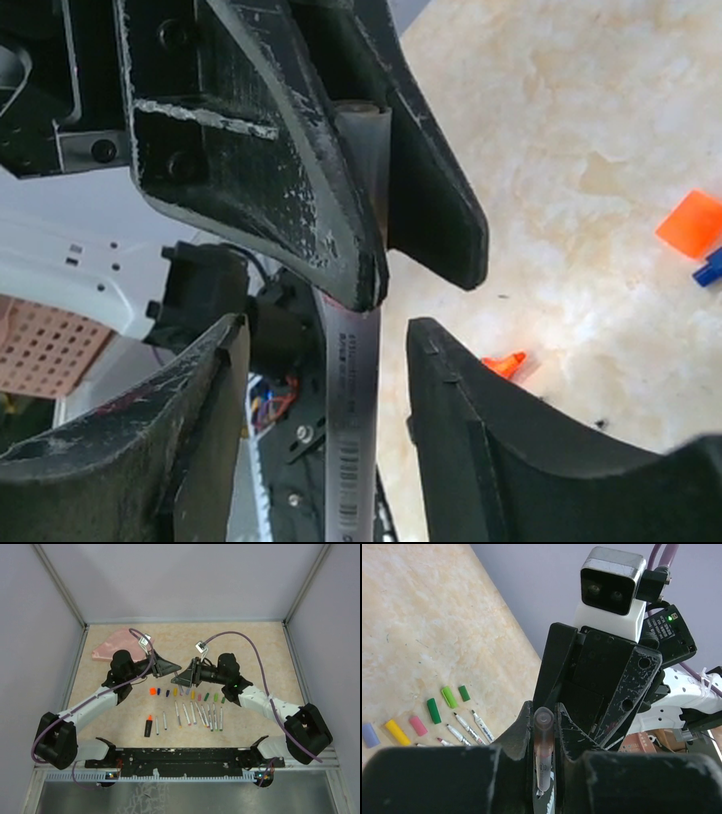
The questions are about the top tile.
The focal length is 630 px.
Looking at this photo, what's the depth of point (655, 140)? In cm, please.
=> 38.1cm from the camera.
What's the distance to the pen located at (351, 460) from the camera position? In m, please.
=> Close to 0.134m.
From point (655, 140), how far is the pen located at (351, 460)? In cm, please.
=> approx 32.9cm
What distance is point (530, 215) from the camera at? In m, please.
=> I'd estimate 0.432m.
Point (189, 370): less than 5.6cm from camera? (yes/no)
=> No.
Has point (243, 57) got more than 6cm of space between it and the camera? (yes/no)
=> Yes.
